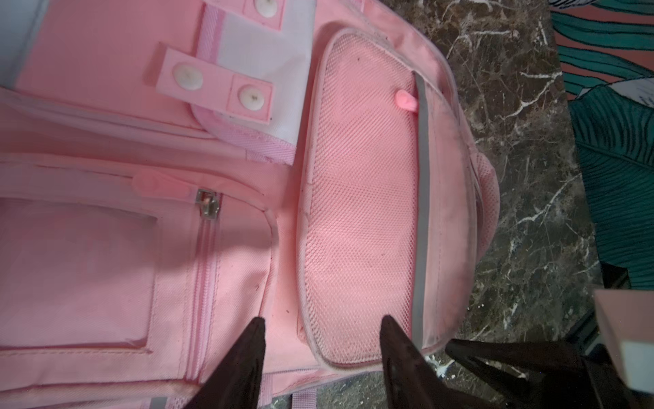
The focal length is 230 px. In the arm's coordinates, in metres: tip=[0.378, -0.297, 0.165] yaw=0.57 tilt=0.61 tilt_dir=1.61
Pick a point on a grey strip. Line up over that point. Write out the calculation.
Grey strip: pixel (423, 109)
Spot straight below the gripper: (289, 288)
Gap right in the picture ≈ 0.119 m
Gap up in the picture ≈ 0.128 m
Picture right, in the arm's axes = (cos(yaw), sin(yaw)) = (cos(0.57), sin(0.57)) = (0.842, 0.540)
Picture up, in the arm's axes = (-sin(yaw), cos(yaw)) = (-0.540, 0.842)
Move = gap right * picture right + gap up * picture up = 0.119 * (0.842, 0.540) + 0.128 * (-0.540, 0.842) = (0.031, 0.172) m
New position = tip + move = (0.378, -0.297) + (0.031, 0.172) = (0.409, -0.125) m
Length of the move = sqrt(0.031^2 + 0.172^2) = 0.175 m
Lined up already (within 0.02 m)? 0.175 >= 0.02, so no
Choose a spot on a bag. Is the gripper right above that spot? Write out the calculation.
Bag: pixel (244, 165)
Spot straight below the gripper: (289, 288)
Gap right in the picture ≈ -0.028 m
Gap up in the picture ≈ 0.071 m
Picture right, in the arm's axes = (cos(yaw), sin(yaw)) = (cos(0.57), sin(0.57)) = (0.842, 0.540)
Picture up, in the arm's axes = (-sin(yaw), cos(yaw)) = (-0.540, 0.842)
Move = gap right * picture right + gap up * picture up = -0.028 * (0.842, 0.540) + 0.071 * (-0.540, 0.842) = (-0.062, 0.045) m
New position = tip + move = (0.378, -0.297) + (-0.062, 0.045) = (0.316, -0.252) m
Length of the move = sqrt((-0.062)^2 + 0.045^2) = 0.077 m
Lined up (within 0.02 m)? 0.077 >= 0.02, so no
